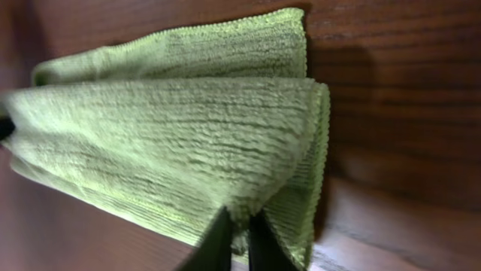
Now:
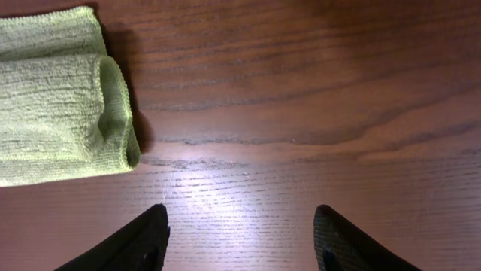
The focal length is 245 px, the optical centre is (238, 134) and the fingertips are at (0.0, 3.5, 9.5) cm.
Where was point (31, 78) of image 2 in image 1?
[203, 102]
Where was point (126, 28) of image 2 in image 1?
[347, 44]
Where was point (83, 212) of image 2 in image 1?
out of view
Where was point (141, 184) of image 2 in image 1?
out of view
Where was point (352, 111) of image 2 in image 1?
out of view
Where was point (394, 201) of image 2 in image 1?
out of view
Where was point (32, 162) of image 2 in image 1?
[154, 216]
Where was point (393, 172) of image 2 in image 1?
out of view
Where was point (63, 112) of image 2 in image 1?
[234, 164]
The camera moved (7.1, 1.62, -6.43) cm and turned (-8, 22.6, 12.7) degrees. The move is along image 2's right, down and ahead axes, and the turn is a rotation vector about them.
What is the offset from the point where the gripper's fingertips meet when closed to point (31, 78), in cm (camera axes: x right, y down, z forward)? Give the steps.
In image 1: (203, 102)
Lens distortion: too large to triangulate
Depth: about 14.9 cm
Right of the camera: about -12.8 cm
Down from the camera: about -3.4 cm
From the fingertips = (right, down, depth) - fingertips = (-12.8, -3.4, 14.9) - (0.0, 3.5, 9.5) = (-12.8, -6.9, 5.4) cm
Between the fingers? no
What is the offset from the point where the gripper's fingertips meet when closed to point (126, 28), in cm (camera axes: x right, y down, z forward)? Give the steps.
In image 1: (347, 44)
Lens distortion: small
With the camera's turn undone = (347, 44) rotated by (8, -22.6, -12.7) degrees = (223, 0)
Shift in x = 223 - 126 = 97 px
Pixels from centre = 223 - 238 = -15 px
Depth = (focal length * move right - pixels from centre * move ahead) / shift = (245 * 7.1 - (-15) * (-6.43)) / 97 = (1739.5 - 96.45) / 97 = 1643.05 / 97 = 16.9 cm
Right of the camera = (x - centre x) * depth / focal length = (126 - 238) * 16.9 / 245 = -7.7 cm
Down from the camera = (y - centre y) * depth / focal length = (28 - 134) * 16.9 / 245 = -7.3 cm
From the fingertips = (right, down, depth) - fingertips = (-7.7, -7.3, 16.9) - (0.0, 3.5, 9.5) = (-7.7, -10.8, 7.4) cm
Between the fingers? no
